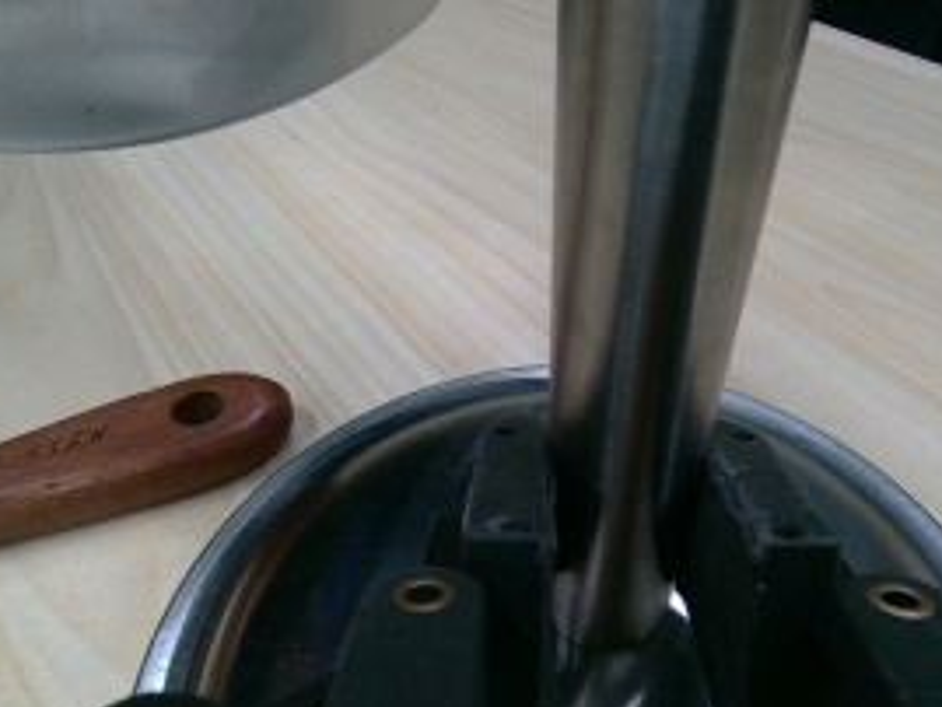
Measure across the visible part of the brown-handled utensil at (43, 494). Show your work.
Real size ≈ 1.9 cm
Edge pixels: (27, 436), (54, 531)
Apparent size = √((54 − 27)² + (531 − 436)²) = 99 px
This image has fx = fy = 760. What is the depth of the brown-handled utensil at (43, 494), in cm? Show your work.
Distance from the camera = focal length × real size ÷ apparent size = 760 × 1.9 ÷ 99 = 14.6 cm
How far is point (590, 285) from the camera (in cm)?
6.8
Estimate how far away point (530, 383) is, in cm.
17.3
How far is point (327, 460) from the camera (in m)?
0.153
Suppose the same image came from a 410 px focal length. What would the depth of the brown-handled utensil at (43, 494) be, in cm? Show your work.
Distance from the camera = focal length × real size ÷ apparent size = 410 × 1.9 ÷ 99 = 7.9 cm
